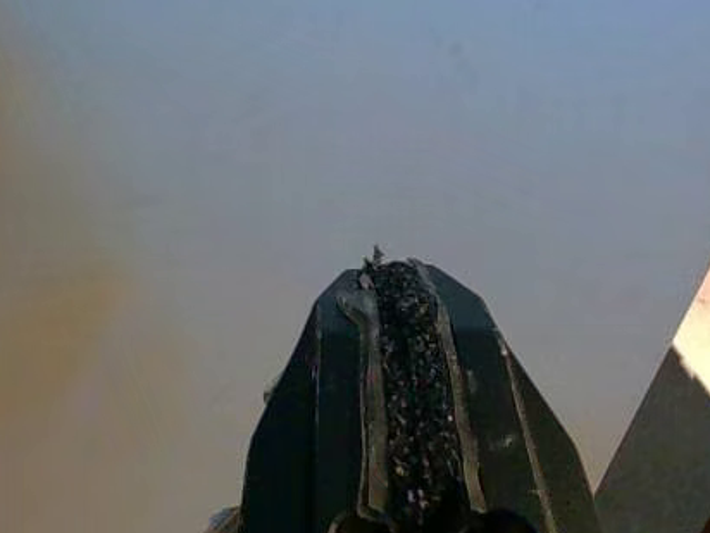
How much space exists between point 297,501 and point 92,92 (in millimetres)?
210

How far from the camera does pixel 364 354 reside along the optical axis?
8.4 cm

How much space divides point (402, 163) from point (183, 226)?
3.44 inches

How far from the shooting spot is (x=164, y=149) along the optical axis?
25.4cm

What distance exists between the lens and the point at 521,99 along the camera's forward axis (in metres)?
0.251

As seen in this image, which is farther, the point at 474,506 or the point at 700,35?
the point at 700,35

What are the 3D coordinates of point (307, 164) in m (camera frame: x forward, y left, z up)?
(0.260, 0.018, 0.038)

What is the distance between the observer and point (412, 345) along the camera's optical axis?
8.5 centimetres

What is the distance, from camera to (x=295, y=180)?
0.863ft

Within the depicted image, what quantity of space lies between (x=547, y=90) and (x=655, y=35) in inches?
1.56

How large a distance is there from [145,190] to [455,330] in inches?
7.88

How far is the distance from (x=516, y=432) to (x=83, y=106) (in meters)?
0.215

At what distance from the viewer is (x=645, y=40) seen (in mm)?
242

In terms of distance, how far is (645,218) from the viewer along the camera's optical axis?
27.6cm

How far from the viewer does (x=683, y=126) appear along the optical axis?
0.258 meters

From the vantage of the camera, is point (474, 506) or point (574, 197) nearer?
point (474, 506)

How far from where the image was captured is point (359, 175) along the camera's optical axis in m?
0.263

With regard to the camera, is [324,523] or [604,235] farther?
[604,235]

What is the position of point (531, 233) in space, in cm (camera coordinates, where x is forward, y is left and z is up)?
(27.8, -6.8, 1.3)

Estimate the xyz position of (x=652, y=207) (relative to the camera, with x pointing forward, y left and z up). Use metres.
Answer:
(0.274, -0.113, 0.023)
